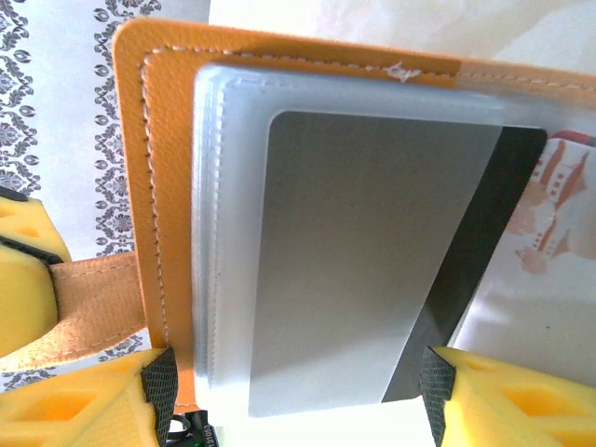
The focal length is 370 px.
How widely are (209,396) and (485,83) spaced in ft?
0.317

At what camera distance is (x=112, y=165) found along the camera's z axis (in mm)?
491

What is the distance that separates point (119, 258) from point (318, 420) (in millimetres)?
153

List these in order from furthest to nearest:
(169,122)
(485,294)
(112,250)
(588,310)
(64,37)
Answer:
1. (112,250)
2. (64,37)
3. (485,294)
4. (588,310)
5. (169,122)

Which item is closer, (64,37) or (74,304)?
(74,304)

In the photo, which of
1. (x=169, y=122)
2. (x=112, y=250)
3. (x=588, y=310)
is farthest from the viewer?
(x=112, y=250)

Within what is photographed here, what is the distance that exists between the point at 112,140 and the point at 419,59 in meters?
0.497

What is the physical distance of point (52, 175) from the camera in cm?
46.5

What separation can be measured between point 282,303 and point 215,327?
0.053 ft

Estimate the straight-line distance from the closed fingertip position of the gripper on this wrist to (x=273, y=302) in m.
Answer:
0.022

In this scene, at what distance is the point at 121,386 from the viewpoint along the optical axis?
70 mm

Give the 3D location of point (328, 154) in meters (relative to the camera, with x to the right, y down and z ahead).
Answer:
(0.005, -0.013, 0.067)

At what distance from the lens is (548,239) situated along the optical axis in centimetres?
9.0

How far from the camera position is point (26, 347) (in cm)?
7.1

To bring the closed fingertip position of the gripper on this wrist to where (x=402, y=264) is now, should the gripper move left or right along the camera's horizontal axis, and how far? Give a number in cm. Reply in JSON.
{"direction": "right", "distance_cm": 2.4}

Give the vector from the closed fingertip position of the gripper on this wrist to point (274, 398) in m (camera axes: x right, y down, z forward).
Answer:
(-0.007, 0.012, 0.008)

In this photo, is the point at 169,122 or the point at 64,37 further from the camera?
the point at 64,37

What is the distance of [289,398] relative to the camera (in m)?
0.103

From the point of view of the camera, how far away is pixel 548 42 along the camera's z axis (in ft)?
0.293

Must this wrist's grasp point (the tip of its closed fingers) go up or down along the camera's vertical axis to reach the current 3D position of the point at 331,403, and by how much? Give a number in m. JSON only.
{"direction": "down", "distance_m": 0.017}

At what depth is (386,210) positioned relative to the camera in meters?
0.077

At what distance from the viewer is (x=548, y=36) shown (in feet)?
0.293

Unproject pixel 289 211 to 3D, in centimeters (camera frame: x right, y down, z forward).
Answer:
(-0.2, -0.3, 7.1)

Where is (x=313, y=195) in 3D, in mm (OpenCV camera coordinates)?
(3, -6, 71)

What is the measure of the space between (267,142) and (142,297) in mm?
42

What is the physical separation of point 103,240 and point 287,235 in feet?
1.772

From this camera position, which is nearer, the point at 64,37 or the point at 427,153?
the point at 427,153
